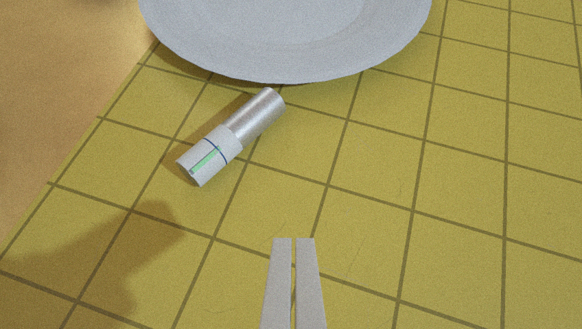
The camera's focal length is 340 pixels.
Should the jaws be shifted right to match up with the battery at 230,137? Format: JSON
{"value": false}
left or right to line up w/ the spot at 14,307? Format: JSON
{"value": "left"}
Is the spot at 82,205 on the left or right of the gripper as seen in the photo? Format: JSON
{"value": "left"}
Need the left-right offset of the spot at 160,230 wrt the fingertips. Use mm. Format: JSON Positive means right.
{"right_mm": -65}
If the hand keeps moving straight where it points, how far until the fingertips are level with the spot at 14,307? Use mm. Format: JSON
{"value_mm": 32}
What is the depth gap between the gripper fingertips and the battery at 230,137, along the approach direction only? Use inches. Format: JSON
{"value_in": 3.4}
